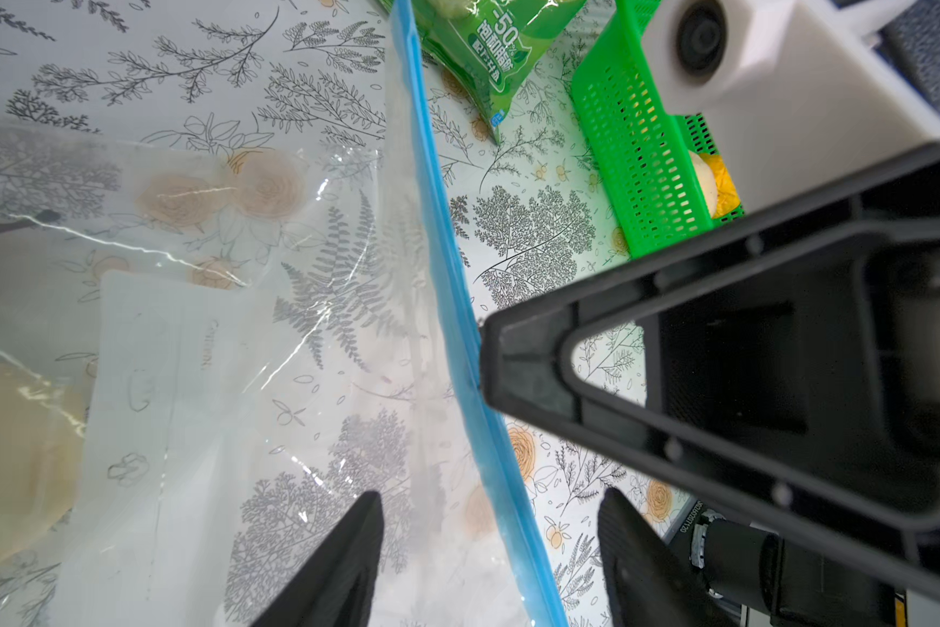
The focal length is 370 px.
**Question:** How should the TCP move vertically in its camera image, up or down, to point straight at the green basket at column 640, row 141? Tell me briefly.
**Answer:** Looks like up.

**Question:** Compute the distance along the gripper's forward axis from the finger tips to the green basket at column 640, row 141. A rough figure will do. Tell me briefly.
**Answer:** Around 29 cm forward.

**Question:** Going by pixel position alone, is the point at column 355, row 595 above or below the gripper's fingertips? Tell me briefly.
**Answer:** In the frame, the point at column 355, row 595 is below the gripper's fingertips.

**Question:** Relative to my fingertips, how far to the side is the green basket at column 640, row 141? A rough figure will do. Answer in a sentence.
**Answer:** I'd say 14 cm right.

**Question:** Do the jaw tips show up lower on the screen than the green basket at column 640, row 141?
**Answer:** Yes.

